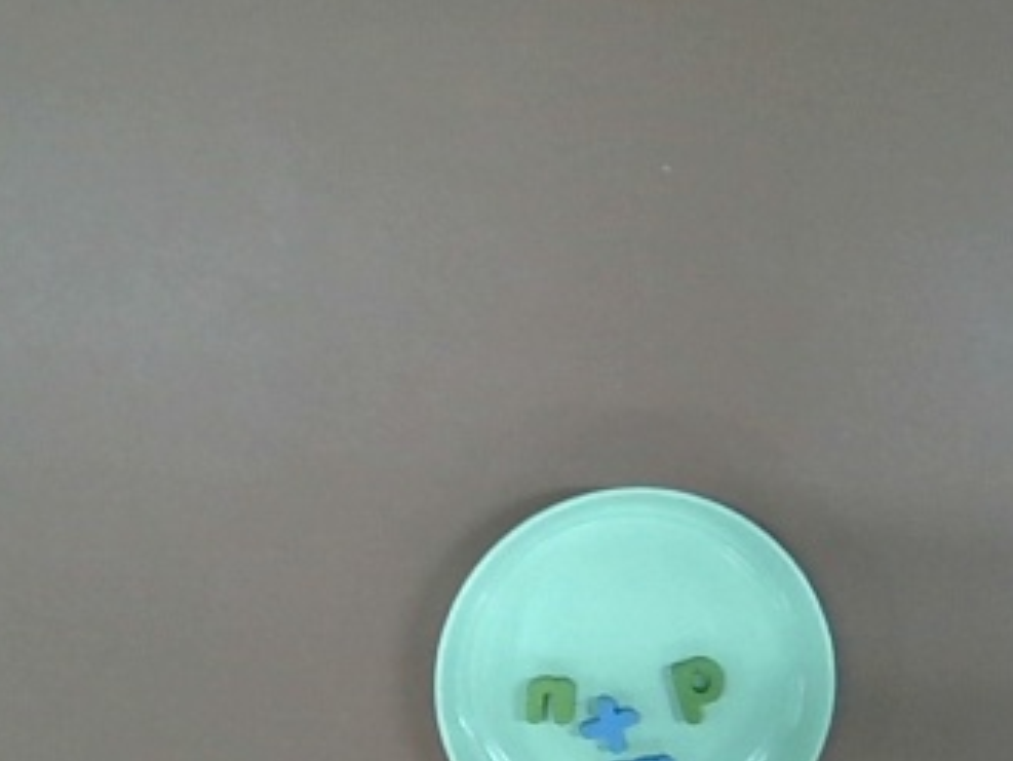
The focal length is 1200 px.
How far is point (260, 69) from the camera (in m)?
0.578
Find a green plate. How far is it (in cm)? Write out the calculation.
Position in the image: (558, 586)
Edges: (435, 683), (835, 683)
Apparent size = 835 − 435 = 400 px
True size ≈ 20.1 cm
Depth = focal length × true size ÷ apparent size = 1200 × 20.1 ÷ 400 = 60.3 cm
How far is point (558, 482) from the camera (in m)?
0.608
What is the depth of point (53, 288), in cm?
59.0
